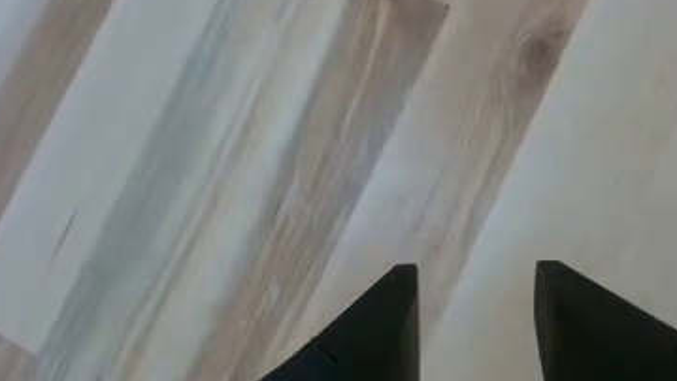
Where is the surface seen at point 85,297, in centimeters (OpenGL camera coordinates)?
(-9.5, -4.1, -24.7)

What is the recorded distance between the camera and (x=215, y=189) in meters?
0.237

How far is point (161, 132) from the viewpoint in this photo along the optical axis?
0.812 ft

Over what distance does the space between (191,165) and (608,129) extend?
0.153 metres

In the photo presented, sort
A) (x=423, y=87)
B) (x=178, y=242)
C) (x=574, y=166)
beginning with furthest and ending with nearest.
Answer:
1. (x=178, y=242)
2. (x=423, y=87)
3. (x=574, y=166)

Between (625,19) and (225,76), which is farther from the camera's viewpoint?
(225,76)

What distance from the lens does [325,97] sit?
0.229m

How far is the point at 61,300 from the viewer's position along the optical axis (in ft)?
0.820

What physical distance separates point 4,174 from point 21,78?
0.041 meters

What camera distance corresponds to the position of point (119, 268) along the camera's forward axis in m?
0.244

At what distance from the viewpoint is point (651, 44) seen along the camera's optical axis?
7.67 inches

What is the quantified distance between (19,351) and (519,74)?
0.216 metres

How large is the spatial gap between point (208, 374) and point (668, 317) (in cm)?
15.9

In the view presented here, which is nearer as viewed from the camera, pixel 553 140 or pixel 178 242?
pixel 553 140

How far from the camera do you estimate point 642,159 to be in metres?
0.191

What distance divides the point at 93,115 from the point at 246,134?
0.067 meters

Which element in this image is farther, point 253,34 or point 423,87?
point 253,34

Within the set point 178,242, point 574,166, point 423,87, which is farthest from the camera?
point 178,242

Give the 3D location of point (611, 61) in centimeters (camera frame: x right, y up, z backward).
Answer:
(9.4, 4.4, -19.8)

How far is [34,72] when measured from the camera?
0.270m

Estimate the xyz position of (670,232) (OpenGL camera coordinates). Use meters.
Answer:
(0.107, -0.014, -0.185)

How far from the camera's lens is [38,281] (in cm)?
25.4
